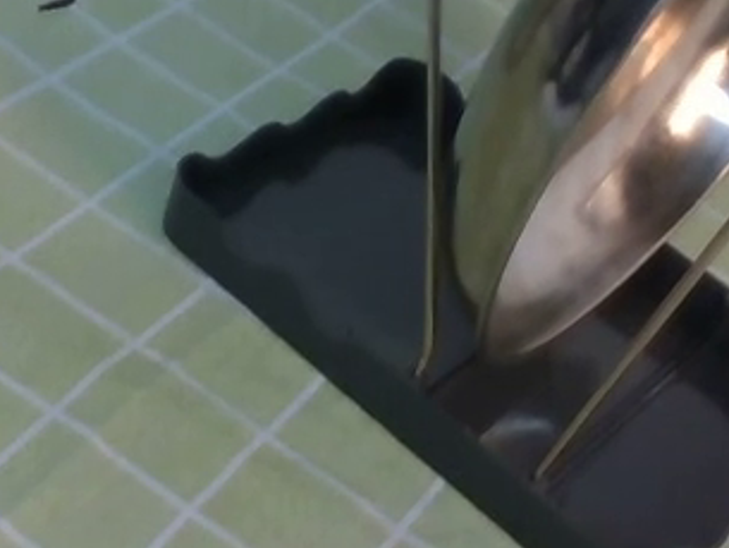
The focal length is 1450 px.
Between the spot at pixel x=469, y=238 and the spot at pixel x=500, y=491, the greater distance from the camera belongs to the spot at pixel x=500, y=491.
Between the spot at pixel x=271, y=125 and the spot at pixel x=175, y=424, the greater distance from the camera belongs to the spot at pixel x=271, y=125.
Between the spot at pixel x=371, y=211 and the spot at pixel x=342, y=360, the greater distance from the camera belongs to the spot at pixel x=371, y=211.
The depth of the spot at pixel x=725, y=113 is 48 cm.
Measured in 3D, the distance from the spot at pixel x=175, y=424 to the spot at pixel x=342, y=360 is 6 cm.
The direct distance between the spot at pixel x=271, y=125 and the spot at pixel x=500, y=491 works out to 16 cm.
